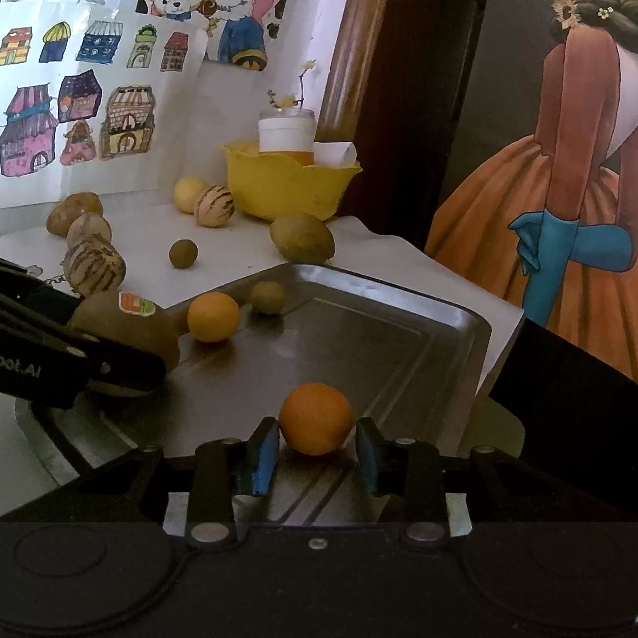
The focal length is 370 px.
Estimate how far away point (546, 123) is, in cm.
49.9
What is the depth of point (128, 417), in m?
0.168
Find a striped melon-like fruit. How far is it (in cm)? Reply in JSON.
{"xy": [214, 209], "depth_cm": 42.7}
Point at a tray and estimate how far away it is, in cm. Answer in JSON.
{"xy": [405, 355], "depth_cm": 26.2}
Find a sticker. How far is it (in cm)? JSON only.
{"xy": [130, 304], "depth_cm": 16.7}
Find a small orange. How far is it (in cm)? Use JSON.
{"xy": [315, 417], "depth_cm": 14.5}
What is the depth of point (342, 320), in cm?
29.3
